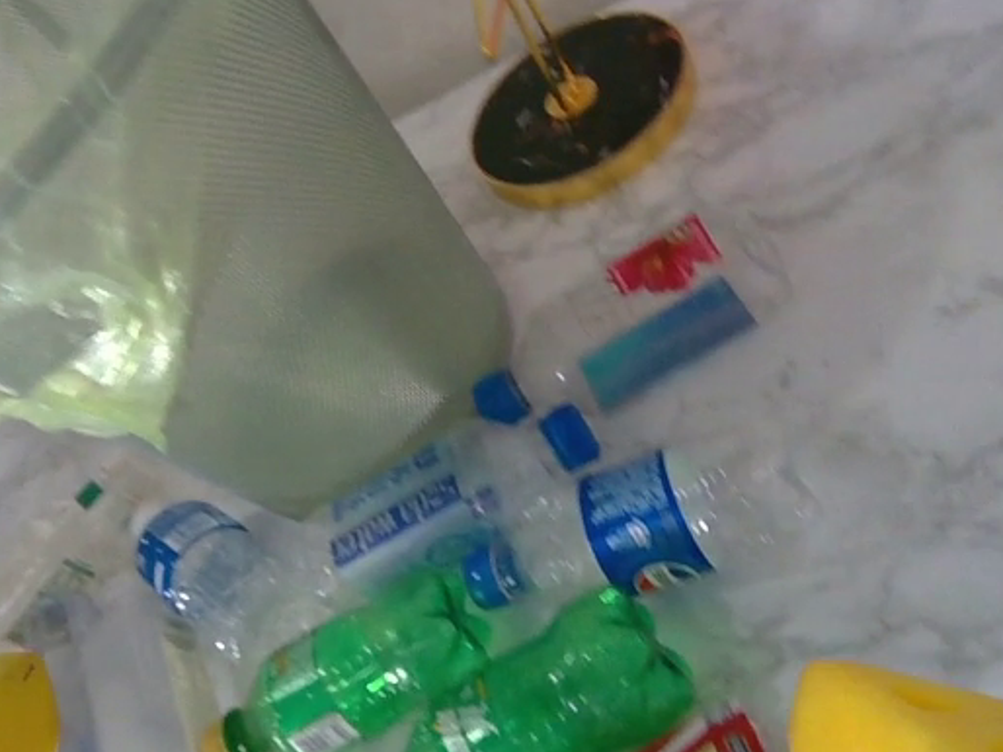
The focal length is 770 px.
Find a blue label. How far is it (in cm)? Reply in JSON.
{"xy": [639, 532], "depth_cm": 31.4}
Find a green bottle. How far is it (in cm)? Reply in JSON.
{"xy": [586, 692], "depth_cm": 29.8}
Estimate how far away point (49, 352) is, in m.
0.275
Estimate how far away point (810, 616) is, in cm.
31.4
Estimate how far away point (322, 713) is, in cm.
35.5
